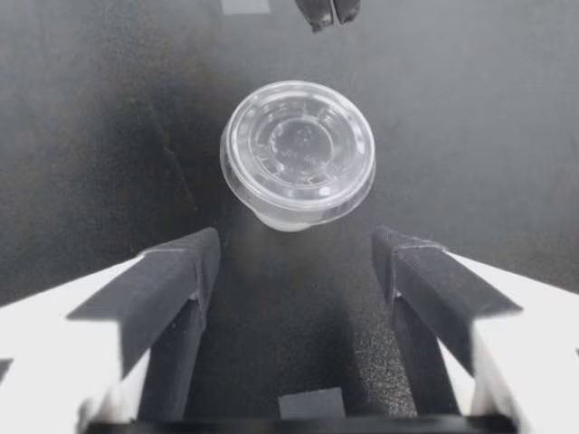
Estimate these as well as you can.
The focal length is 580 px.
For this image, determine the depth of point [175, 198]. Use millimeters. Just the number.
184
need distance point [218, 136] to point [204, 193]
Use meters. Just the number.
0.02
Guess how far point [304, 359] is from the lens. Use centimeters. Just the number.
17
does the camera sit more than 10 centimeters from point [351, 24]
Yes
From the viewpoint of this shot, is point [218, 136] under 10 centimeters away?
No
